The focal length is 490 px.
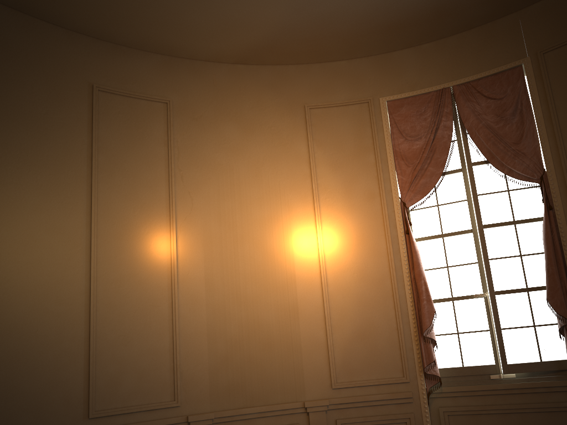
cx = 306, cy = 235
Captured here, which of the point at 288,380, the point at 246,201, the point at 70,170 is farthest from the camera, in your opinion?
the point at 246,201

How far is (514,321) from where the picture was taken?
4.35 m

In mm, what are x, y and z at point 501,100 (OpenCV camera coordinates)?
(1821, -1257, 4580)

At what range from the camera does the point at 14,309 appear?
3.56 metres

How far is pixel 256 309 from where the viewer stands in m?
4.50

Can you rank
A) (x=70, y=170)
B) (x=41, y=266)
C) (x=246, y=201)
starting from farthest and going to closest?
(x=246, y=201) → (x=70, y=170) → (x=41, y=266)

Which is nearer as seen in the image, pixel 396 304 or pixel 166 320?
pixel 166 320

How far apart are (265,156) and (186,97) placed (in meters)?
0.96

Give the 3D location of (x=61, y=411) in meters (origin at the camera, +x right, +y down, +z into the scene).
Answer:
(-1.80, 1.30, 3.62)

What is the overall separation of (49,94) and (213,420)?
10.0ft

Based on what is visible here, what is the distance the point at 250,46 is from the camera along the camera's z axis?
482 centimetres

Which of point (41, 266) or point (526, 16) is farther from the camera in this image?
point (526, 16)

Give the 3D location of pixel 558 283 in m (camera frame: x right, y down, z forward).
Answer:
(2.08, 0.39, 4.04)

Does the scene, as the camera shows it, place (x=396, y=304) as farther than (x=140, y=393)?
Yes

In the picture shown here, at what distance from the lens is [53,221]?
3.89 m

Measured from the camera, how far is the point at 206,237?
14.9 feet

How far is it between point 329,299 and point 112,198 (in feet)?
6.99

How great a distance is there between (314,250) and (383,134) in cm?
137

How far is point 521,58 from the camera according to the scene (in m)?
4.56

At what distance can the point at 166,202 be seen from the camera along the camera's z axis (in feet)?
14.6

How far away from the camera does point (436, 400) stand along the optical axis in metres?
4.56

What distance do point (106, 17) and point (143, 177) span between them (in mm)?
1395

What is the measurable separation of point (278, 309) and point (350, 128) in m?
1.97
